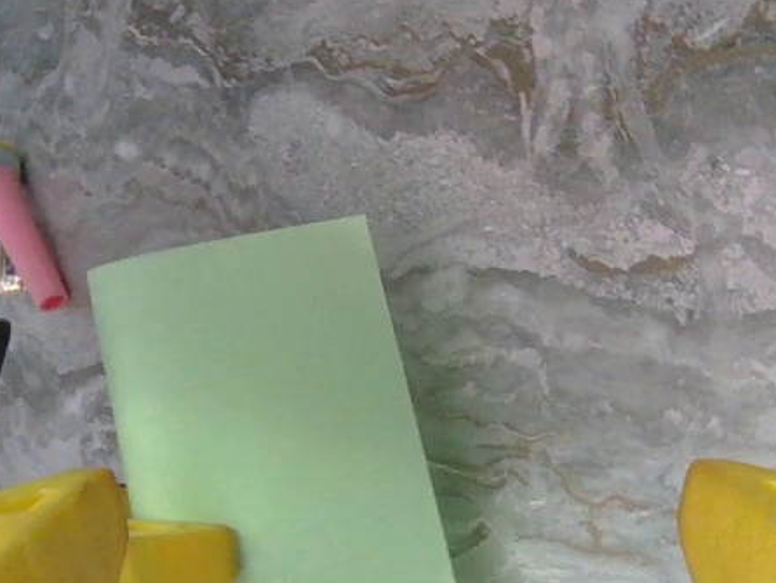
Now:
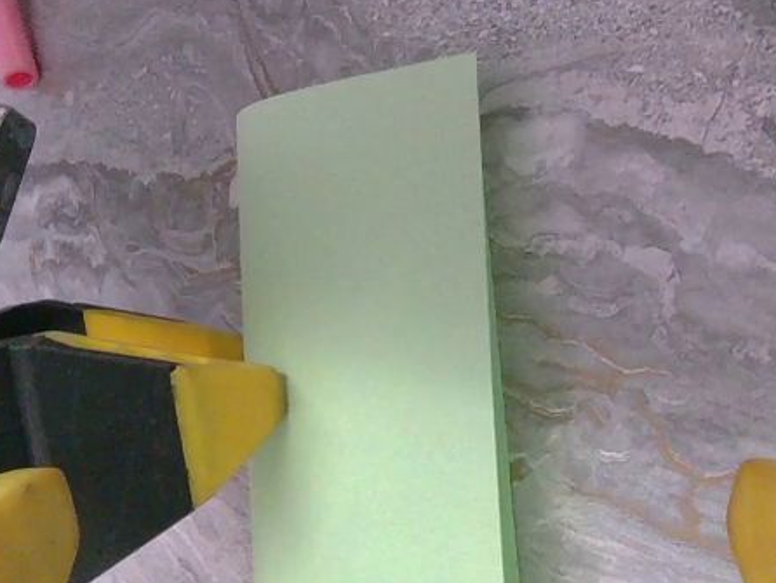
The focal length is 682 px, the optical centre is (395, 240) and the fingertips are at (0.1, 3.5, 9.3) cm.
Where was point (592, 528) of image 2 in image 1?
[538, 562]
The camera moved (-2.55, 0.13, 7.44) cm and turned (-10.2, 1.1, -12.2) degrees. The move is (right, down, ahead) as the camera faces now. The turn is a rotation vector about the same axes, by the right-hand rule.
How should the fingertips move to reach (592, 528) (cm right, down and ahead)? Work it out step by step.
Match in image 1: (538, 562)
Lens distortion: small
With the camera's turn undone = (538, 562) rotated by (10.2, -1.1, 12.2) degrees = (462, 443)
Parallax in x = 462 - 592 = -130 px
Pixels from centre = 462 - 395 = 67 px
Depth = (focal length · move right - pixels from centre · move ahead) / parallax = (682 · (-2.55) - 67 · 7.44) / (-130) = (-1739.1 - 498.48) / (-130) = -2237.58 / (-130) = 17.2 cm
Right of the camera = (x - centre x) · depth / focal length = (592 - 395) · 17.2 / 682 = 5.0 cm
Down from the camera = (y - centre y) · depth / focal length = (528 - 240) · 17.2 / 682 = 7.3 cm
From the fingertips = (right, down, depth) - fingertips = (5.0, 7.3, 17.2) - (0.1, 3.5, 9.3) = (4.9, 3.8, 7.9) cm
Between the fingers? no
